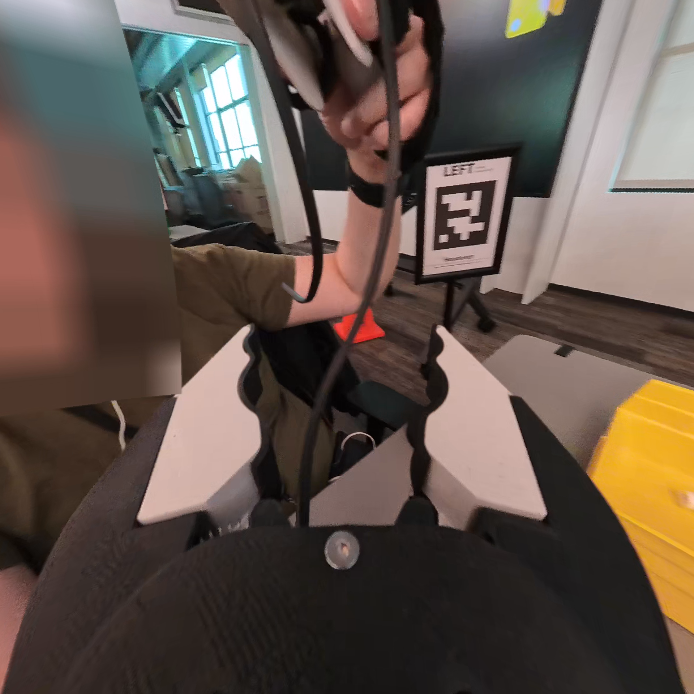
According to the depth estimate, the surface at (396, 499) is 35.4 centimetres from the camera.
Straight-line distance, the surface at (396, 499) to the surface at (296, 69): 39.5 centimetres.
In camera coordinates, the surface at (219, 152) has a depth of 488.9 centimetres.
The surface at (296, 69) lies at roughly 14.5 centimetres from the camera.
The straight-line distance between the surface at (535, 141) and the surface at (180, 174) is 502.0 centimetres.
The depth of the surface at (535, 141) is 105.7 centimetres.
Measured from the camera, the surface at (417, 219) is 73.4 centimetres away.
